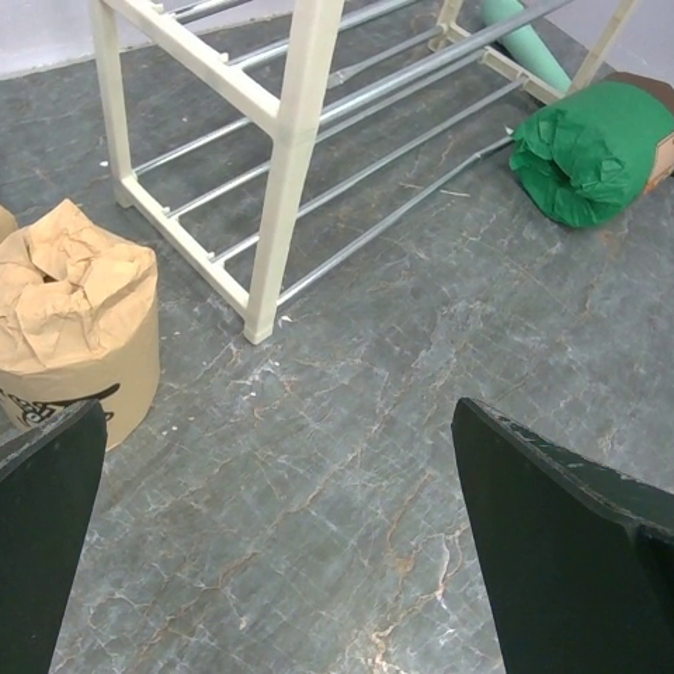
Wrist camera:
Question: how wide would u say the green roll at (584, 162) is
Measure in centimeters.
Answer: 10.6 cm

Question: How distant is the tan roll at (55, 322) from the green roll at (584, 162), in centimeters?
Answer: 45.3 cm

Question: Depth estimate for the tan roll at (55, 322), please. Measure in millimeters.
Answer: 299 mm

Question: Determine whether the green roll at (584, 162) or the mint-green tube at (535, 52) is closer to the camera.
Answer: The green roll

